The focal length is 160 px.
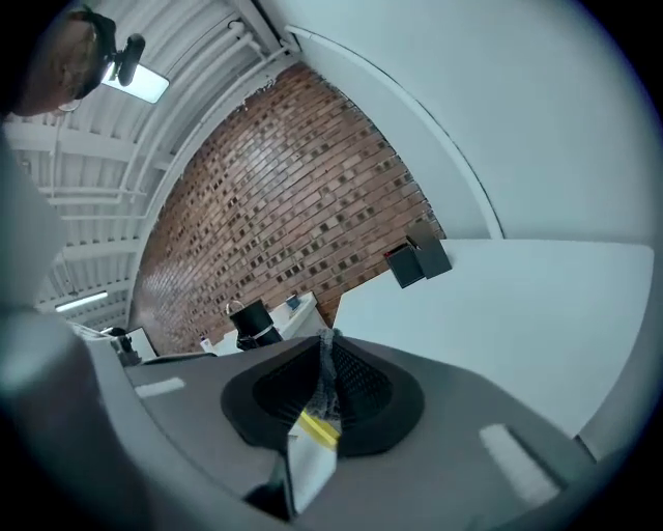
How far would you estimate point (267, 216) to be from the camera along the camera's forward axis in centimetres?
93.4

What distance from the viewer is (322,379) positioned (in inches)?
3.76

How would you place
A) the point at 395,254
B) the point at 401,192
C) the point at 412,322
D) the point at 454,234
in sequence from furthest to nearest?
1. the point at 401,192
2. the point at 454,234
3. the point at 395,254
4. the point at 412,322

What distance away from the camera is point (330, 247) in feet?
2.872

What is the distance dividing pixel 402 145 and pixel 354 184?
0.313m

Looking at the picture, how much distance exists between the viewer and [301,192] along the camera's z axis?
2.841 feet

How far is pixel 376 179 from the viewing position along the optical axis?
2.506 ft

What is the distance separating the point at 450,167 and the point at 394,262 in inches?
15.92

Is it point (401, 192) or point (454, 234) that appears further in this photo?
point (401, 192)

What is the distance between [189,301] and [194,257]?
51.7 cm

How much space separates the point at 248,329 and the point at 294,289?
0.876 metres

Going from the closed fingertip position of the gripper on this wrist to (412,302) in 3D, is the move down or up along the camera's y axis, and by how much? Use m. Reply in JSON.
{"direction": "down", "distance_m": 0.055}

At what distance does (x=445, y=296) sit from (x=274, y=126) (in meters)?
1.293

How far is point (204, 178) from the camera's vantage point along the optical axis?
1020mm

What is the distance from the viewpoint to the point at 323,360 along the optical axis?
99 mm

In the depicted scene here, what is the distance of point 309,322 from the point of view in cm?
78.1

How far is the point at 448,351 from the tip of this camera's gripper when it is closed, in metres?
0.215

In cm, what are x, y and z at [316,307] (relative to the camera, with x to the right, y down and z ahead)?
(-7.5, 29.7, 94.9)

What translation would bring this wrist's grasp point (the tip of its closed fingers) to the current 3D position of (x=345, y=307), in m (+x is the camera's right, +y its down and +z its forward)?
(0.075, 0.138, 0.503)

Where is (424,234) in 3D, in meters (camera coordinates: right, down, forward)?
(0.298, -0.078, 0.439)

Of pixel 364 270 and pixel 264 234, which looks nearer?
pixel 364 270

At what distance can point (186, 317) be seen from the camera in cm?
133.4

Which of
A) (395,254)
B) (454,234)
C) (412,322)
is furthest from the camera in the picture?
(454,234)

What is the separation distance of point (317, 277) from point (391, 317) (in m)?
0.604

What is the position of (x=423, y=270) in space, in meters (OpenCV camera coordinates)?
(0.278, 0.030, 0.418)

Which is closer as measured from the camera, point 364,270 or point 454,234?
point 454,234

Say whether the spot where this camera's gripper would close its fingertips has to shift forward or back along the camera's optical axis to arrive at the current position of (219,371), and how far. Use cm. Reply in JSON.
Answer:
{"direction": "back", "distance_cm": 5.7}
